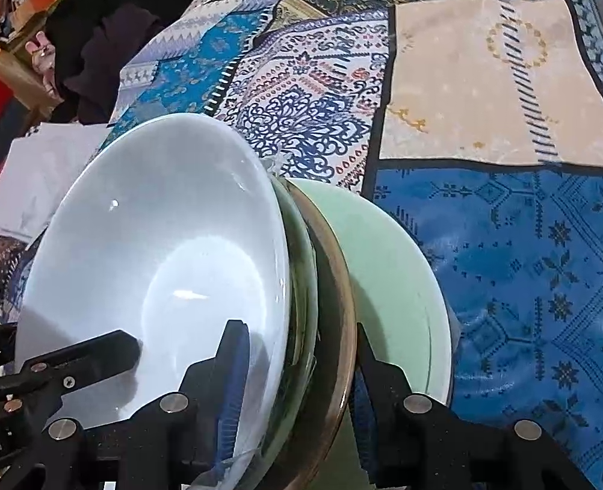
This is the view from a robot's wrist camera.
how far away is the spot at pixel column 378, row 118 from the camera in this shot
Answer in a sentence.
The distance from the camera to the spot at pixel column 378, row 118 is 22.4 centimeters.
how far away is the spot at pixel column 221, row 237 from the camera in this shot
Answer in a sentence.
The distance from the camera to the spot at pixel column 221, row 237 is 14.3 centimeters.
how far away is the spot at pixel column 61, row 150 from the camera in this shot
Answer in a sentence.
The distance from the camera to the spot at pixel column 61, row 150 is 63.4 centimeters.
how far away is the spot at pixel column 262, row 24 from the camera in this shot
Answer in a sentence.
The distance from the camera to the spot at pixel column 262, row 24 is 40.0 centimeters.
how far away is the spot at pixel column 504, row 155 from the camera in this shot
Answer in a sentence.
The distance from the camera to the spot at pixel column 504, row 155 is 18.4 centimeters.
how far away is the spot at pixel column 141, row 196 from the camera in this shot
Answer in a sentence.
The distance from the camera to the spot at pixel column 141, row 196 is 14.6 centimeters.
